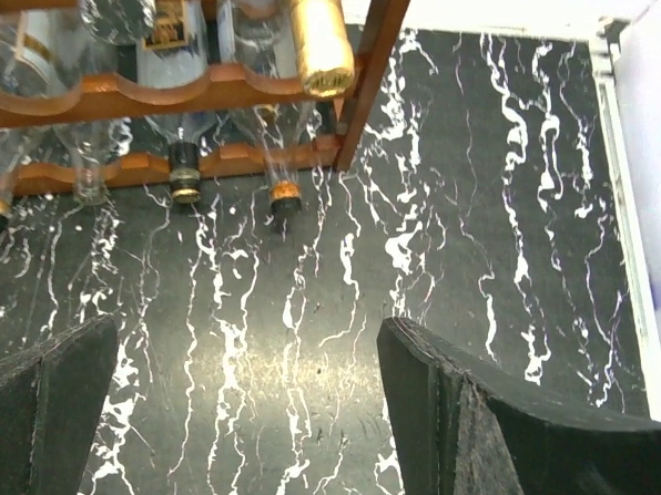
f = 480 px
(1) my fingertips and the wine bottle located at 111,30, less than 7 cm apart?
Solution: no
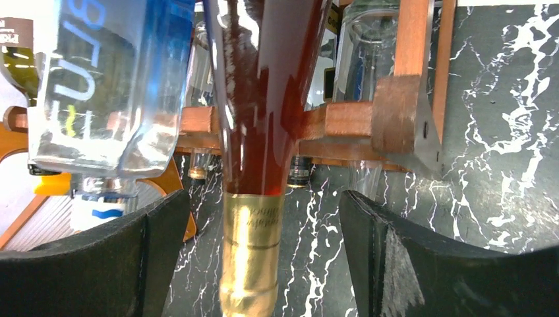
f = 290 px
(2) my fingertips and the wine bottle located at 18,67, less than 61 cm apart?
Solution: yes
